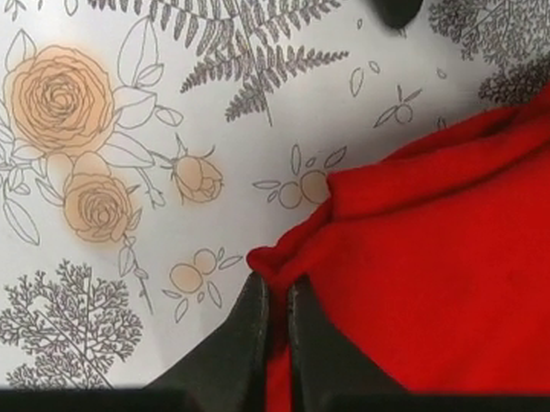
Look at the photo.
Operator: Depth estimate for the spot at 451,160, please. [centimeters]
Robot: Roughly 19.7 cm
Operator: Distance of the spot at 442,315 from the lens? [centimeters]
Robot: Roughly 21.1 cm
Operator: Give the depth of the spot at 352,139 relative to the camera. [centimeters]
Robot: Roughly 22.0 cm
Operator: Need depth of the spot at 225,353 from the camera. [centimeters]
Robot: Roughly 9.3 cm
Operator: Estimate depth: the spot at 78,382. [centimeters]
Robot: Roughly 24.2 cm
Operator: What's the range from the camera to the spot at 365,290? [centimeters]
Robot: Roughly 20.4 cm
Operator: depth of the spot at 335,107
[centimeters]
Robot: Roughly 21.8 cm
